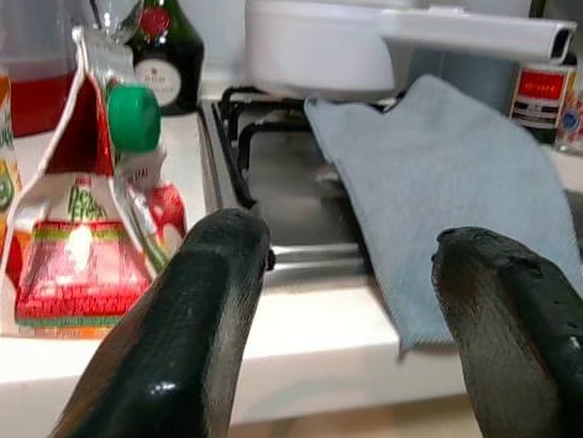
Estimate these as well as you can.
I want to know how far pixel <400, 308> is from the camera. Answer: About 22.6 centimeters.
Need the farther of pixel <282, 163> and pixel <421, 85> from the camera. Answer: Pixel <421, 85> is further.
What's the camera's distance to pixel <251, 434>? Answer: Pixel <251, 434> sits about 24.0 centimeters away.
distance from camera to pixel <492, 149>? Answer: Maybe 30.5 centimeters.
